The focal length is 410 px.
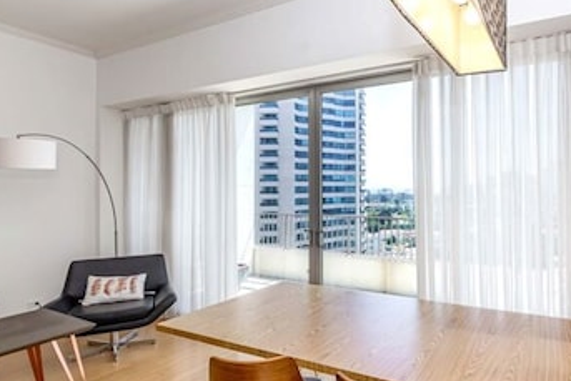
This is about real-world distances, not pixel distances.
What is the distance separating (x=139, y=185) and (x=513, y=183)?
4.13 m

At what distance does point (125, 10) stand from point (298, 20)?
1.58 m

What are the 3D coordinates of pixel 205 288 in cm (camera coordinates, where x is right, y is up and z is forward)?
(-73, -99, 452)

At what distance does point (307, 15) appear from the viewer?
3159mm

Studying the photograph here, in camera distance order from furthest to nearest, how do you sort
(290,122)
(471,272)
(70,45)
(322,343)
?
(70,45)
(290,122)
(471,272)
(322,343)

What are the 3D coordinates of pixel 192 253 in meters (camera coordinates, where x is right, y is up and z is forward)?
(-0.89, -0.65, 4.64)

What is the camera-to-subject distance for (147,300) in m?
4.08

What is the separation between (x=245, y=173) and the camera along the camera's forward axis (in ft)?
14.9

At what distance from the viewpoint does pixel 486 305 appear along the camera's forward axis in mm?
2487

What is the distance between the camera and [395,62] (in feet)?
9.65

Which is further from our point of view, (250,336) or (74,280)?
(74,280)

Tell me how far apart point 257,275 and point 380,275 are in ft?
5.27

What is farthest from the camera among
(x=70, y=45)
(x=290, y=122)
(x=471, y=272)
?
(x=70, y=45)

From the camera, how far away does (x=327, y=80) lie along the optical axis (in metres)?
3.62

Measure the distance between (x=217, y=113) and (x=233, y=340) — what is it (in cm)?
288

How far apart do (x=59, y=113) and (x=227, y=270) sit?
7.96ft

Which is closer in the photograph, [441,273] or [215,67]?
[441,273]

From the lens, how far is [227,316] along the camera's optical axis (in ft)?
7.26

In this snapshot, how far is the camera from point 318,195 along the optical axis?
152 inches

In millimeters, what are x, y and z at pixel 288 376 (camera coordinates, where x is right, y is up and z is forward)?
(33, -685, 1567)

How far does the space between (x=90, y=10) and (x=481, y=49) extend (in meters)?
3.52

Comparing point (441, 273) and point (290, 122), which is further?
point (290, 122)

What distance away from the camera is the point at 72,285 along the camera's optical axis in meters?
4.28
